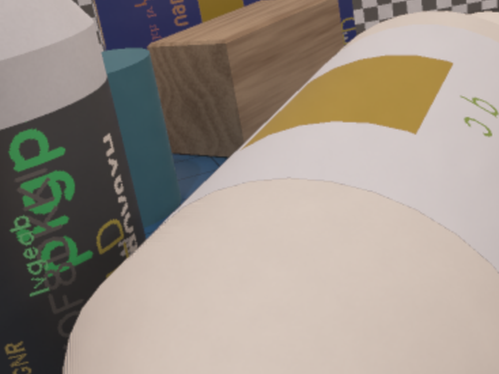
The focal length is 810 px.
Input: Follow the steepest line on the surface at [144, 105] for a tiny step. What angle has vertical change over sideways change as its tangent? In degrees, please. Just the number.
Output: 90
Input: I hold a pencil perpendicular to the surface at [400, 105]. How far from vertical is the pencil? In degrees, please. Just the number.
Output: 17
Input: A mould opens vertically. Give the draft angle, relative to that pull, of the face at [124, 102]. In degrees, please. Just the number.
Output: 0
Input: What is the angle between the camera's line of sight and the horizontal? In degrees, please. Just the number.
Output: 20
